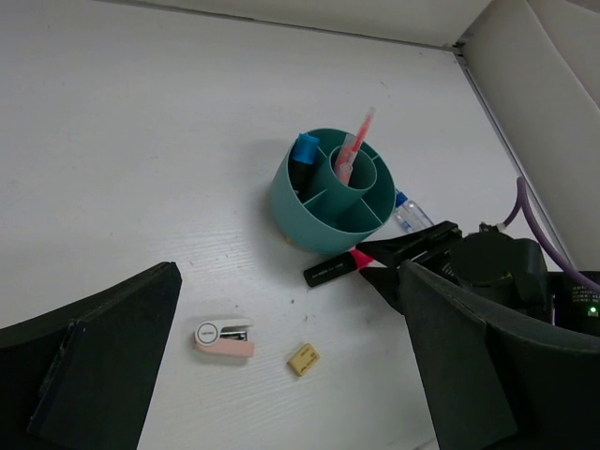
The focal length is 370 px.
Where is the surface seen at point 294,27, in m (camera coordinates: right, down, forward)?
(-0.015, -0.373, 0.671)

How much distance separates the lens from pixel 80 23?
50.1cm

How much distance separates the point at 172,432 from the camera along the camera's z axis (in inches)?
13.94

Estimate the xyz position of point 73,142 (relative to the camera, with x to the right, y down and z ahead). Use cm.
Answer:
(-27.2, -10.5, 43.1)

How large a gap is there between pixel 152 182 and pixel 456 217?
1.590 ft

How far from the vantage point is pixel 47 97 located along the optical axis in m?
0.442

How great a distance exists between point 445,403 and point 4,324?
398mm

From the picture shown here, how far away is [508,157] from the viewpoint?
766 millimetres

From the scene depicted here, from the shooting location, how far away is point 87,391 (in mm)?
88

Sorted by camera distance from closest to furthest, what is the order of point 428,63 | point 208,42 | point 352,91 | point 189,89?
1. point 189,89
2. point 208,42
3. point 352,91
4. point 428,63

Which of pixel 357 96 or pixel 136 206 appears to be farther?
pixel 357 96

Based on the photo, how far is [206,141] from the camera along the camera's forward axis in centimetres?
50.1

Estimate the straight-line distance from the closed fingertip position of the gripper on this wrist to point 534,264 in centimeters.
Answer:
25.5

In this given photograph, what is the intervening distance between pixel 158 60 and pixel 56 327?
1.774 feet

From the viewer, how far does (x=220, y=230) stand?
0.457 metres

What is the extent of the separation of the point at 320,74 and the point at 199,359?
0.504 metres

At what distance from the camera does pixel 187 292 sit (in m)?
0.412

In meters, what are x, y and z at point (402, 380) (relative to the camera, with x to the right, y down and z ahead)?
(0.128, 0.192, 0.468)

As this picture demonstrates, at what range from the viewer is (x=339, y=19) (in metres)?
0.701

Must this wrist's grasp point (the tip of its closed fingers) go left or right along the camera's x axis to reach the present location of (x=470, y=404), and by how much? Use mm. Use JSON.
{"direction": "right", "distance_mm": 46}

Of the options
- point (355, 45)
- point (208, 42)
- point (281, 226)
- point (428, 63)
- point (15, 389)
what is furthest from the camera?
point (428, 63)

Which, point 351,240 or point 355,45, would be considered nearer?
point 351,240

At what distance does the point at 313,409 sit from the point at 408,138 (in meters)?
0.481

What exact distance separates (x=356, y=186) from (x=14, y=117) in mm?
405

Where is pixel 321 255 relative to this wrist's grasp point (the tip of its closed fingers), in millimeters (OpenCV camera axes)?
(31, 18, 347)

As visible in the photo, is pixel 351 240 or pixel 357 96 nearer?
pixel 351 240

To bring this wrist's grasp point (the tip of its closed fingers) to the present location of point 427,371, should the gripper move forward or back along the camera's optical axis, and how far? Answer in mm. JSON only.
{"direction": "back", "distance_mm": 32}
